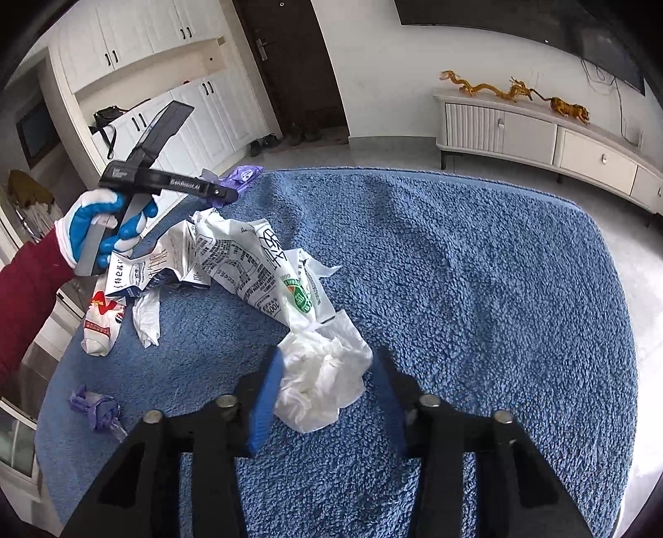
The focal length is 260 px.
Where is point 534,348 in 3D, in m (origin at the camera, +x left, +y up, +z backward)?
(-0.117, -0.034, -0.105)

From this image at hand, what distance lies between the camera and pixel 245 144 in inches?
80.78

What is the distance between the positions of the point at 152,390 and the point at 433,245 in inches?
9.34

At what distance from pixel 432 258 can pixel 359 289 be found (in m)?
0.056

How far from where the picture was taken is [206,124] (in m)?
1.617

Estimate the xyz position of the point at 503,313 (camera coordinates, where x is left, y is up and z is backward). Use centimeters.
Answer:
(-10.5, -1.5, -12.5)

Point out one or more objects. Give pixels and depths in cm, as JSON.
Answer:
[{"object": "wadded white tissue", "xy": [321, 380], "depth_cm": 11.2}, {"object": "large crumpled white printed wrapper", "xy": [257, 265], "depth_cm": 15.4}]

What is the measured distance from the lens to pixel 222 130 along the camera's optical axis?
176.7cm

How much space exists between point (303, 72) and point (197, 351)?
7.913 ft

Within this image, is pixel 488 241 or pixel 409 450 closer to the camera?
pixel 409 450

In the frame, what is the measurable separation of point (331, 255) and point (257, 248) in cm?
6.2

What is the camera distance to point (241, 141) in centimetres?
199.9

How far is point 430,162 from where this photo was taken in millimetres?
1200

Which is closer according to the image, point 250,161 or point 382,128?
point 382,128

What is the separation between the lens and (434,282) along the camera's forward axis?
5.99 inches

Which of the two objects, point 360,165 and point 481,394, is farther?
point 360,165

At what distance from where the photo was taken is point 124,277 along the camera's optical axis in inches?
7.84

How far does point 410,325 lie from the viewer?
0.139m
